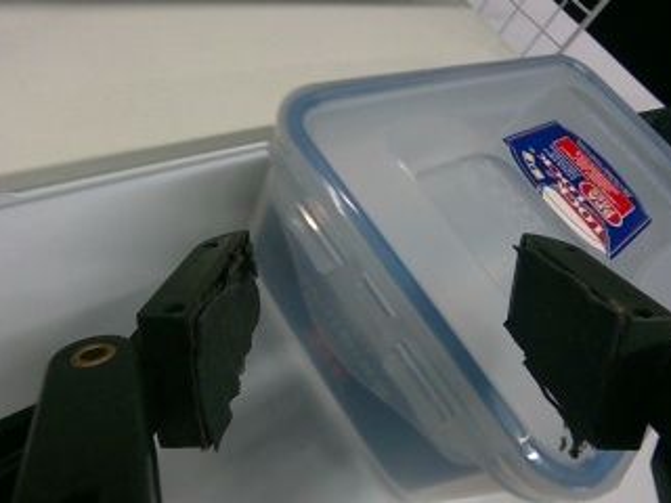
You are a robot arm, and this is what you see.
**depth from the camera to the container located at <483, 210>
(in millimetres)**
137 mm or so.

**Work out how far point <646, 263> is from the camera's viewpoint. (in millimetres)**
About 153 mm from the camera.

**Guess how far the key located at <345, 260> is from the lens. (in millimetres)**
This image doesn't seem to have a key in it.

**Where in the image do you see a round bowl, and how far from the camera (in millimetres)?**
I don't see a round bowl.

